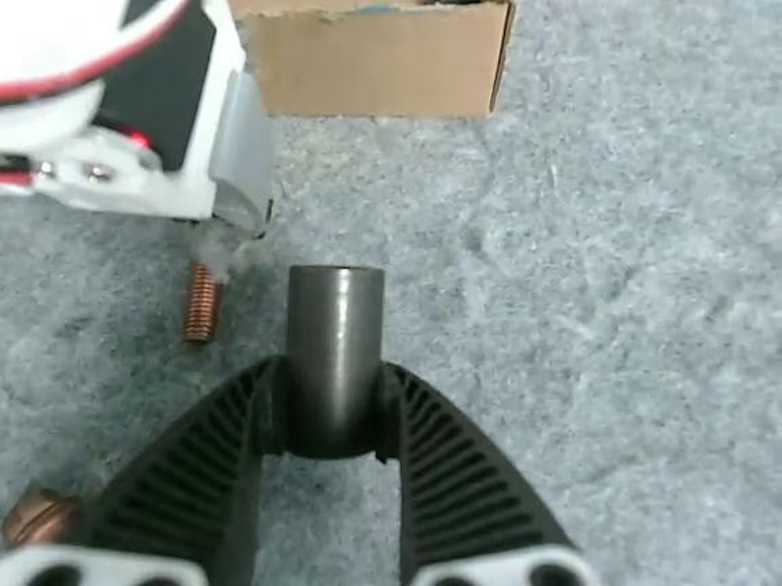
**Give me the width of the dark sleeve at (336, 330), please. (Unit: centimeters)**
It's about 1.8 cm across.

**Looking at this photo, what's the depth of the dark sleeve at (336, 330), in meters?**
About 0.106 m from the camera.

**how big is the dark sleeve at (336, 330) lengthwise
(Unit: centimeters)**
About 3.4 cm, I think.

